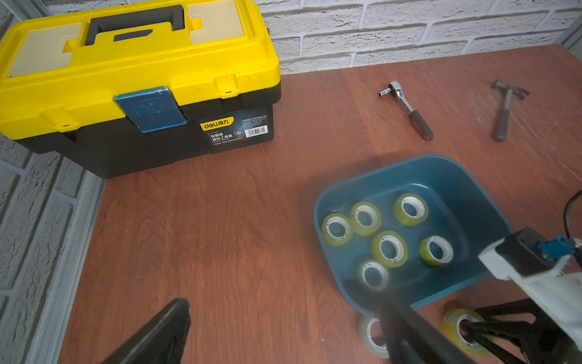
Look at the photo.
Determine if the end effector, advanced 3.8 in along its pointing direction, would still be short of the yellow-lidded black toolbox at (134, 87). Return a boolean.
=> true
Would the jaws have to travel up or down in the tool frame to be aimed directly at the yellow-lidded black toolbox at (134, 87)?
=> up
